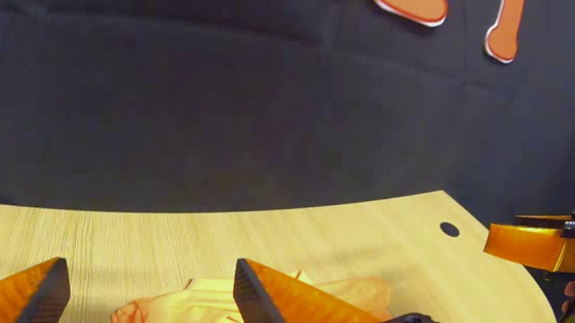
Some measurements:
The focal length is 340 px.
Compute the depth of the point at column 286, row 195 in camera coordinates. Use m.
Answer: 0.545 m.
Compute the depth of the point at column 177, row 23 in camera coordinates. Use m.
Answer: 0.300 m.
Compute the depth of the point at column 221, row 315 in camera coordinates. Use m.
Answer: 0.328 m.
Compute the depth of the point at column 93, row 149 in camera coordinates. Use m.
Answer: 0.355 m.
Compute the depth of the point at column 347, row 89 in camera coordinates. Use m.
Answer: 0.440 m.
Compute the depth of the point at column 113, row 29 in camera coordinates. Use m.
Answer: 0.276 m.
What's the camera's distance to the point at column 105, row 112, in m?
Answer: 0.331 m.
